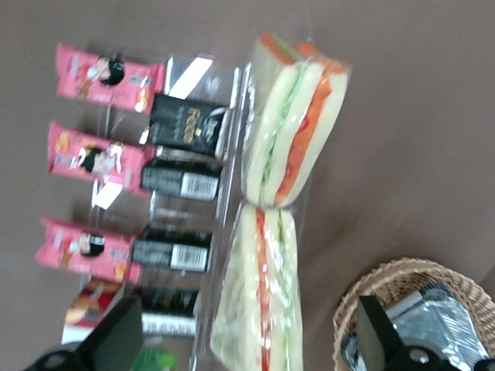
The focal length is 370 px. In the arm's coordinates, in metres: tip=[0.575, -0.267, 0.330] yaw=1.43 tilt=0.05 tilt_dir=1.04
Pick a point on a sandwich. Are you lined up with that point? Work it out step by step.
Sandwich: pixel (256, 337)
Going straight down, the gripper lands at: (256, 204)
Gap right in the image ≈ -0.002 m
Gap up in the image ≈ -0.083 m
Image right, in the arm's axes = (cos(yaw), sin(yaw)) = (cos(1.43), sin(1.43)) = (0.140, 0.990)
Image up, in the arm's axes = (-sin(yaw), cos(yaw)) = (-0.990, 0.140)
Move = gap right × image right + gap up × image up = -0.002 × (0.140, 0.990) + (-0.083) × (-0.990, 0.140) = (0.082, -0.014) m
Target = tip + move = (0.575, -0.267) + (0.082, -0.014) = (0.657, -0.281) m
Distance to move = √(0.082² + (-0.014)²) = 0.083 m
Lined up (within 0.02 m)? 0.083 ≥ 0.02, so no
